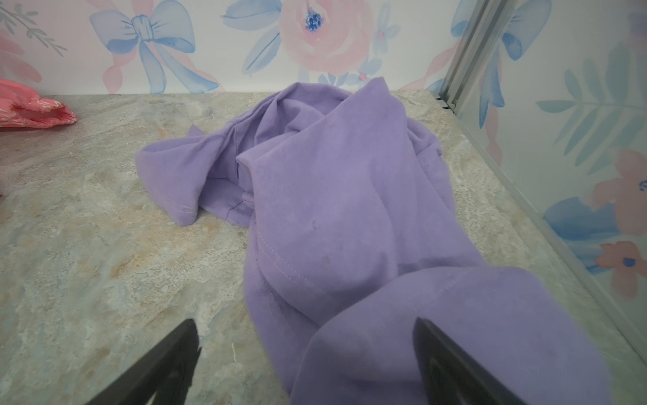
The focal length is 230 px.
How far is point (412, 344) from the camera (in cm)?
11.2
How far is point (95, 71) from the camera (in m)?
0.37
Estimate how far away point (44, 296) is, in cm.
17.4
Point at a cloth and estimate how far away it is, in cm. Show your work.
Pixel: (322, 169)
Opposite edges: (266, 350), (456, 222)
Size in the image = √((456 − 266)² + (350 − 222)²) = 229 px
Real size ≈ 18.2 cm
Depth = focal length × real size / size in the image = 230 × 18.2 / 229 = 18.3 cm
